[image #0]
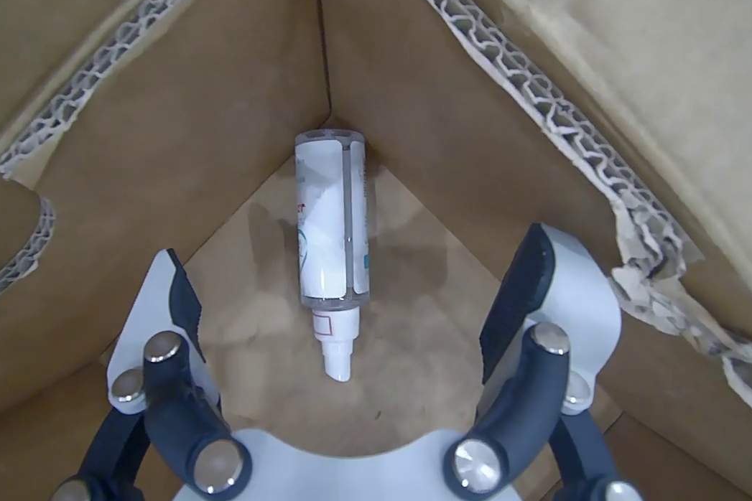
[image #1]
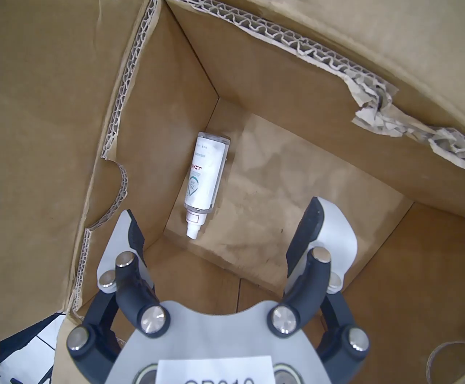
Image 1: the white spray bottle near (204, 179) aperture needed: 4 centimetres
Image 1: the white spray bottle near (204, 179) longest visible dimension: 14 centimetres
